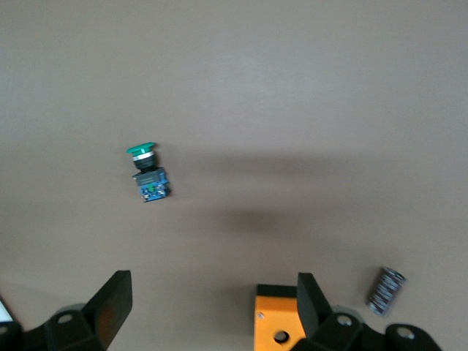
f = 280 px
[request] How much distance separates the camera from the button (cm)?
[reply] 38.3 cm.
[request] Longest side of the small metal spring — how long (cm)?
[reply] 6.8 cm.
[request] Quick one: depth of the cube (cm)?
[reply] 37.3 cm.
